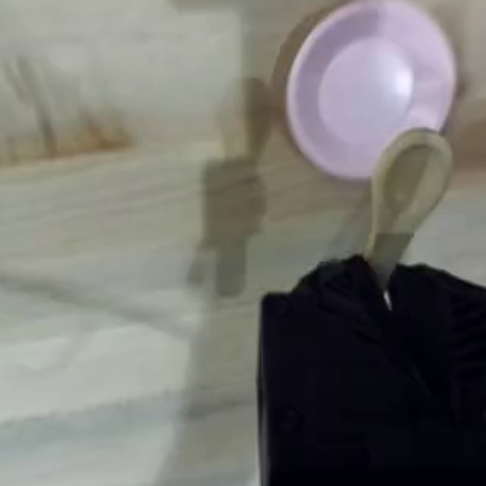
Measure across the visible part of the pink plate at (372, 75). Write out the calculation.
True size ≈ 8.1 cm
Opposite edges: (293, 133), (442, 33)
Size in pixels = sqrt((442 - 293)^2 + (133 - 33)^2) = 179 px
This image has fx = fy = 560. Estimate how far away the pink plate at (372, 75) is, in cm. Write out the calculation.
Depth = focal length * true size / size in pixels = 560 * 8.1 / 179 = 25.3 cm
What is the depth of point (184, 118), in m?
0.259
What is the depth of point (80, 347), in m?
0.295
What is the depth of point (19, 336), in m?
0.288
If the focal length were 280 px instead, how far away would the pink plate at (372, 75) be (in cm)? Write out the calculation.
Depth = focal length * true size / size in pixels = 280 * 8.1 / 179 = 12.7 cm
